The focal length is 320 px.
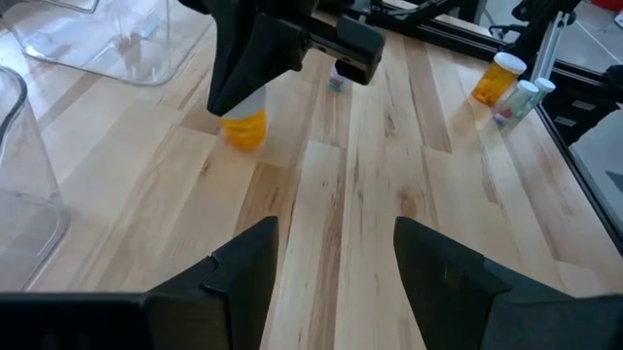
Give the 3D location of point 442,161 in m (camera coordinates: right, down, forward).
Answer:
(0.155, -0.019, 0.378)

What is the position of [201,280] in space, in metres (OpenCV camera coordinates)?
(-0.023, 0.021, 0.063)

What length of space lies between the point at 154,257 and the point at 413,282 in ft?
0.668

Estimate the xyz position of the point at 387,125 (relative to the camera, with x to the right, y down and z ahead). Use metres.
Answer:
(0.093, -0.065, 0.394)

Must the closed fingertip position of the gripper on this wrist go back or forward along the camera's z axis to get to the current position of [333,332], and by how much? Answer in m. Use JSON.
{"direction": "forward", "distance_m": 0.120}

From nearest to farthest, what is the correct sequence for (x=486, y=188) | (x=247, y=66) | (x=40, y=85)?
(x=247, y=66)
(x=40, y=85)
(x=486, y=188)

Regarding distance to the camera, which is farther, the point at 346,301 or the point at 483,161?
the point at 483,161

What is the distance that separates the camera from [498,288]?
0.199ft

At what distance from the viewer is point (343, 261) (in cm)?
26.6

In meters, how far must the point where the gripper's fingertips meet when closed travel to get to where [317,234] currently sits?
0.169

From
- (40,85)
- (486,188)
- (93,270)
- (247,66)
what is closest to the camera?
(93,270)

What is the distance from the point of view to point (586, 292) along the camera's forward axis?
30.4 centimetres

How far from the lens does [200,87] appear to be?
0.352 metres

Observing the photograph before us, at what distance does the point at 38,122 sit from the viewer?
0.272 metres

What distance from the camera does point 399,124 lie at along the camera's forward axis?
0.402 metres

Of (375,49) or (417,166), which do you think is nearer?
(375,49)

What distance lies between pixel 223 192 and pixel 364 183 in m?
0.140

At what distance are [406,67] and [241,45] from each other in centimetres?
34.0

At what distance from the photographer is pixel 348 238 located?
28.1 centimetres

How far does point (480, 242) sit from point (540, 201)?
0.421 ft

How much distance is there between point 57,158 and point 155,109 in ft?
0.310

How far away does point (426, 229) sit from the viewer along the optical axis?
0.304 feet

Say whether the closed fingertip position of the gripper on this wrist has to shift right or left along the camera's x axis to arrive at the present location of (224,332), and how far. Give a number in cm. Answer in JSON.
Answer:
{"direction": "left", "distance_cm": 2.7}

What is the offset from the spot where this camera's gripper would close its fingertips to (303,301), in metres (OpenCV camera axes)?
(-0.018, 0.074, 0.127)

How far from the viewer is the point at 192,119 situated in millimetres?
320

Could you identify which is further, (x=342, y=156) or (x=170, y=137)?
(x=342, y=156)

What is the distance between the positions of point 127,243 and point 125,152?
8.9 cm
